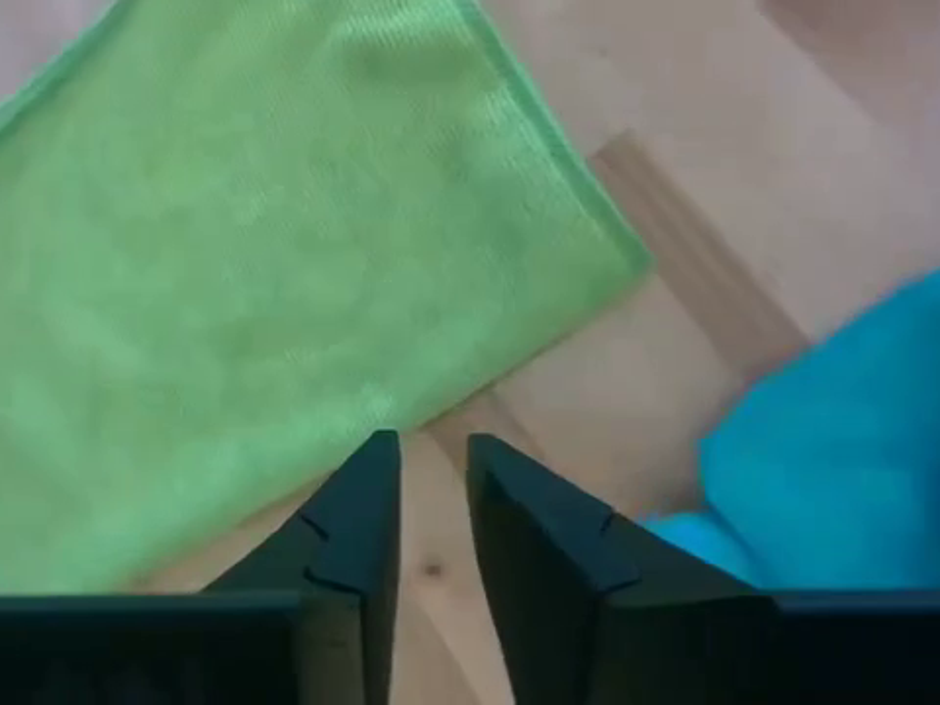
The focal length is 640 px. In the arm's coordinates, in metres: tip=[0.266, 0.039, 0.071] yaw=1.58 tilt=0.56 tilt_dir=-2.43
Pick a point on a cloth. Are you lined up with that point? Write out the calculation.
Cloth: at (858, 469)
Spot straight below the gripper: (532, 430)
Error right in the picture ≈ 0.078 m
Error up in the picture ≈ -0.007 m
Picture right, in the arm's axes = (cos(yaw), sin(yaw)) = (cos(1.58), sin(1.58)) = (-0.009, 1.000)
Picture up, in the arm's axes = (-sin(yaw), cos(yaw)) = (-1.000, -0.009)
Move = error right × picture right + error up × picture up = 0.078 × (-0.009, 1.000) + (-0.007) × (-1.000, -0.009) = (0.006, 0.078) m
Goal = tip + move = (0.266, 0.039) + (0.006, 0.078) = (0.272, 0.117) m
Length of the move = √(0.006² + 0.078²) = 0.078 m
Lined up (within 0.02 m)? 0.078 ≥ 0.02, so no
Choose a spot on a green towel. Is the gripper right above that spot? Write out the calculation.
Green towel: at (271, 226)
Spot straight below the gripper: (532, 430)
Error right in the picture ≈ -0.087 m
Error up in the picture ≈ 0.068 m
Picture right, in the arm's axes = (cos(yaw), sin(yaw)) = (cos(1.58), sin(1.58)) = (-0.009, 1.000)
Picture up, in the arm's axes = (-sin(yaw), cos(yaw)) = (-1.000, -0.009)
Move = error right × picture right + error up × picture up = -0.087 × (-0.009, 1.000) + 0.068 × (-1.000, -0.009) = (-0.067, -0.088) m
Goal = tip + move = (0.266, 0.039) + (-0.067, -0.088) = (0.199, -0.049) m
Length of the move = √((-0.067)² + (-0.088)²) = 0.111 m
Lined up (within 0.02 m)? 0.111 ≥ 0.02, so no
